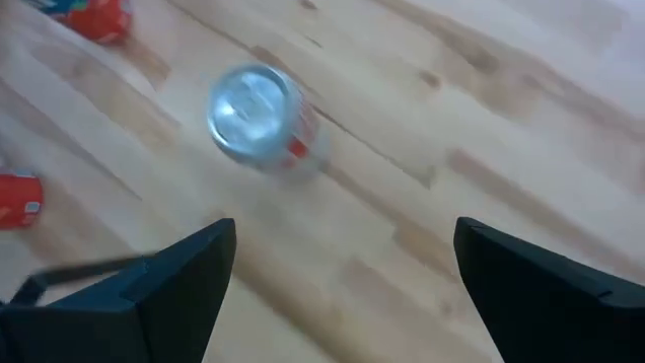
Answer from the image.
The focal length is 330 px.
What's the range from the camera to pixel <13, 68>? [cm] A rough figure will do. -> Roughly 39 centimetres.
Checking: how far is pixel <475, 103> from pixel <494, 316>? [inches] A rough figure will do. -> approx 10 inches
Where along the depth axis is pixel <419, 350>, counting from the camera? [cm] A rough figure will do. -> Depth: 29 centimetres.
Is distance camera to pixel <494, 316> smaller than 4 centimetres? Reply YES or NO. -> NO
